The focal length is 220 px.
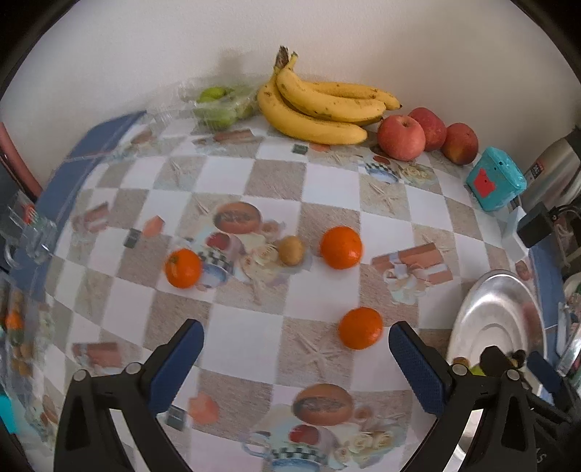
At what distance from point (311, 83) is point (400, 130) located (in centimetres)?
14.8

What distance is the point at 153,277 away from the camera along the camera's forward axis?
0.198m

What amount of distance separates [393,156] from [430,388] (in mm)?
303

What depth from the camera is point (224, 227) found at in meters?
0.226

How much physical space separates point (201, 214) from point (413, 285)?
242mm

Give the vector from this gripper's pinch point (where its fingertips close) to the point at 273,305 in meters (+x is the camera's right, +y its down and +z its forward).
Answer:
(-0.018, 0.010, 0.064)

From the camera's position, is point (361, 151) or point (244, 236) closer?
point (244, 236)

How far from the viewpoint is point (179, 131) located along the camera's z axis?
30.4cm

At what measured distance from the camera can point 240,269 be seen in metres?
0.207

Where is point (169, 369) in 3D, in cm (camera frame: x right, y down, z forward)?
(-4.8, 4.4, 6.8)

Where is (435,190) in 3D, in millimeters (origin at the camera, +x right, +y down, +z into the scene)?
(203, -93, 263)

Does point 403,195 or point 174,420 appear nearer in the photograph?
point 174,420

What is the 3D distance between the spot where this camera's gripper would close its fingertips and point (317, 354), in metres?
0.072

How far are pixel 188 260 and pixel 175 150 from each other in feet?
0.684

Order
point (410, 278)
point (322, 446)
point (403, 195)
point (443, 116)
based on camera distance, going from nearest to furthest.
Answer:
point (322, 446), point (410, 278), point (403, 195), point (443, 116)

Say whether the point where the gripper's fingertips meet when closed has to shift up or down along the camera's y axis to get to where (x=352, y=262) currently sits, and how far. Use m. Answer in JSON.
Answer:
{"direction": "up", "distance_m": 0.029}

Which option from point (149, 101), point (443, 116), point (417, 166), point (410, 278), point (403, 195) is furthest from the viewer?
point (149, 101)

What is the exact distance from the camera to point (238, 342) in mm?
179

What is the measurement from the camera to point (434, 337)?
18.3cm

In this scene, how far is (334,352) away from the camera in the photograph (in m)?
0.179

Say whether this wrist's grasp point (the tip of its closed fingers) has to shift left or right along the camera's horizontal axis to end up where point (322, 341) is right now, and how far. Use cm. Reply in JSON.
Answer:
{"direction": "right", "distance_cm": 2.5}

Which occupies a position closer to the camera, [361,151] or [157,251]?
[157,251]

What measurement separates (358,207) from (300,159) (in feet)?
0.320

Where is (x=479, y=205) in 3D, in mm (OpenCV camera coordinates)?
(303, -82, 264)

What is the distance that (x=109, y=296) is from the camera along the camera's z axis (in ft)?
0.604

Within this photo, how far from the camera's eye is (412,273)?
21.1 centimetres

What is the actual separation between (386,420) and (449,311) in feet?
0.431
